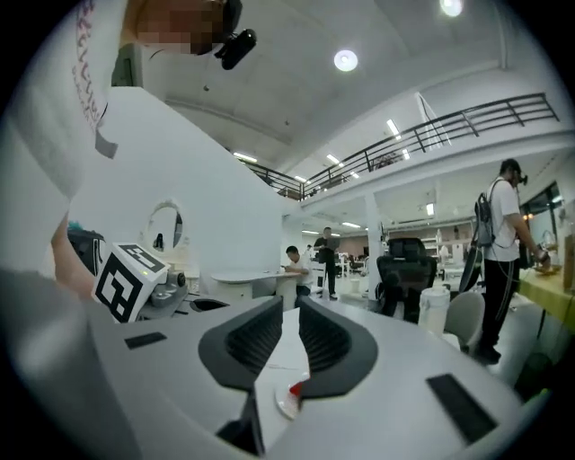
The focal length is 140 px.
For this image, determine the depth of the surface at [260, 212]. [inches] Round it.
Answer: 87 in
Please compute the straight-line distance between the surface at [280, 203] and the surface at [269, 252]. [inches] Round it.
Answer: 37 in
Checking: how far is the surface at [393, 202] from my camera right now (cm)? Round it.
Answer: 311 cm
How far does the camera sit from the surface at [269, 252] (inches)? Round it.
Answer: 88 in
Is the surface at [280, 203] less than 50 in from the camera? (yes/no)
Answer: No
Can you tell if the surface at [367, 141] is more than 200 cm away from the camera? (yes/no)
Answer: Yes
